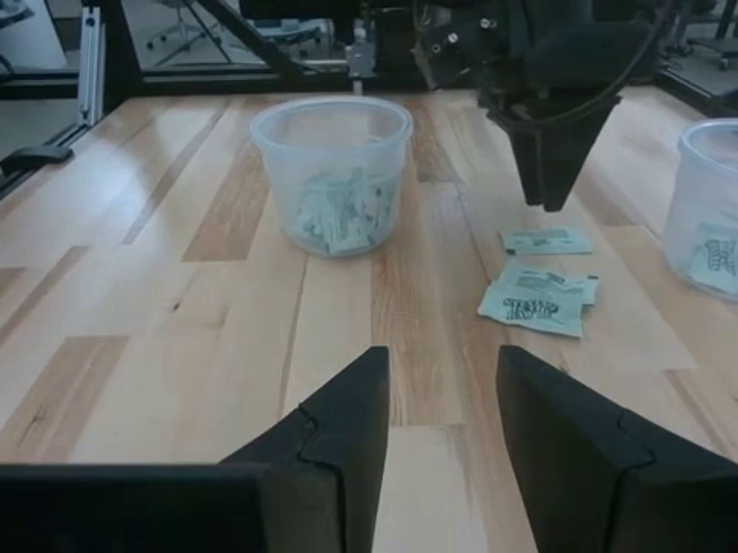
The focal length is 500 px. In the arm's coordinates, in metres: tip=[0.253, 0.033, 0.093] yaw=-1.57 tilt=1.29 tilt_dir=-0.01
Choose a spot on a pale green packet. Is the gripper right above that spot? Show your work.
Pale green packet: pixel (554, 240)
Where the gripper would land: below the picture
Offset right in the picture ≈ 0.109 m
Offset up in the picture ≈ 0.238 m
Picture right, in the arm's axes = (cos(yaw), sin(yaw)) = (cos(-1.57), sin(-1.57)) = (0.001, -1.000)
Picture up, in the arm's axes = (-sin(yaw), cos(yaw)) = (1.000, 0.001)
Move = offset right × picture right + offset up × picture up = 0.109 × (0.001, -1.000) + 0.238 × (1.000, 0.001) = (0.238, -0.109) m
Goal = tip + move = (0.253, 0.033) + (0.238, -0.109) = (0.491, -0.076) m
Distance to move = √(0.238² + (-0.109)²) = 0.262 m
Lined up (within 0.02 m)? 0.262 ≥ 0.02, so no
